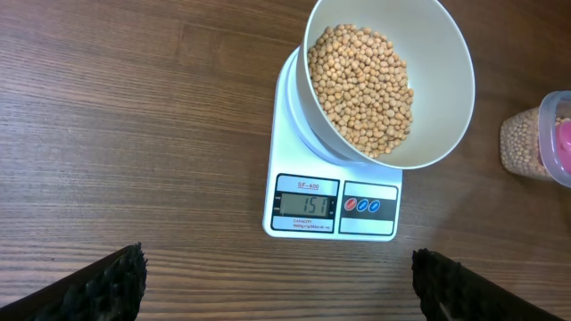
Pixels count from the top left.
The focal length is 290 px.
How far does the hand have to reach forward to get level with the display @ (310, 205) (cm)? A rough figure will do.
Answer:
Roughly 17 cm ahead of the tips.
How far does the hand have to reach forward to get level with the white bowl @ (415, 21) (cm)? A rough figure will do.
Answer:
Roughly 24 cm ahead of the tips.
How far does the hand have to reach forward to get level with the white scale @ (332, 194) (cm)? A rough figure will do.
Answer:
Roughly 18 cm ahead of the tips.
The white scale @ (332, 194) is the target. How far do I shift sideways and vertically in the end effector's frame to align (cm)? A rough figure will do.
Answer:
It's 5 cm right and 9 cm down in the gripper's frame.
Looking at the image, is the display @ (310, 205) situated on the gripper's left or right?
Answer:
It's right for the display @ (310, 205).
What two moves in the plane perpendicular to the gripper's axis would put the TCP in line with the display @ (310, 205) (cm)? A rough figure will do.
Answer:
The sideways and vertical offset from the gripper's axis to the display @ (310, 205) is 2 cm right and 9 cm down.
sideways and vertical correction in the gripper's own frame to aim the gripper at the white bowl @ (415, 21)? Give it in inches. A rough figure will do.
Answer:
To center the white bowl @ (415, 21) on the tool axis, the gripper moves 5 in right and 3 in up.
